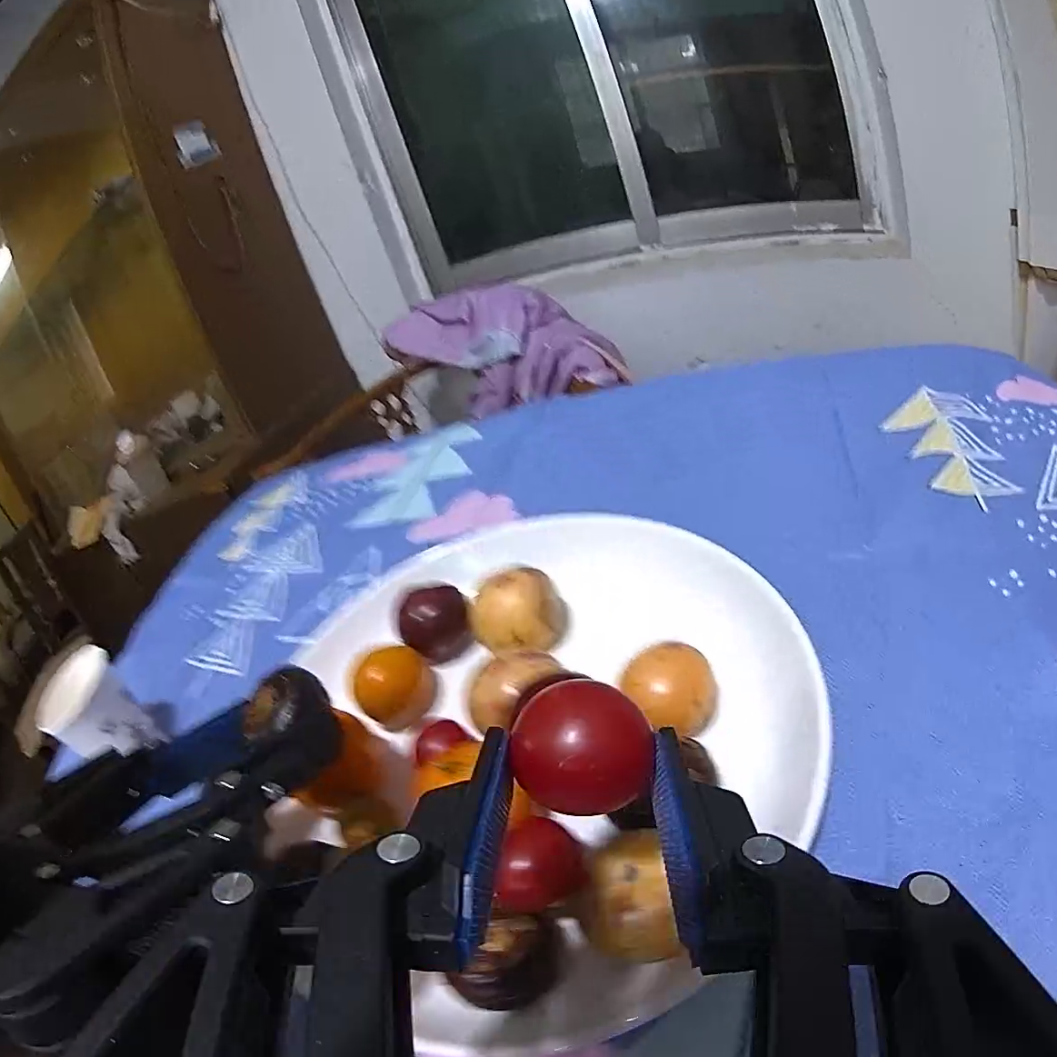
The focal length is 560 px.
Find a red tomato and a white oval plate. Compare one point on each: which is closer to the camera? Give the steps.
Red tomato: at (582, 747), depth ≈ 11.5 cm
White oval plate: at (637, 583), depth ≈ 27.4 cm
Comparison: 11.5 < 27.4
Closer to the camera: red tomato
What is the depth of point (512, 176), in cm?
105.6
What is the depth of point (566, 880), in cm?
15.6
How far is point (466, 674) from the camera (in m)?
0.276
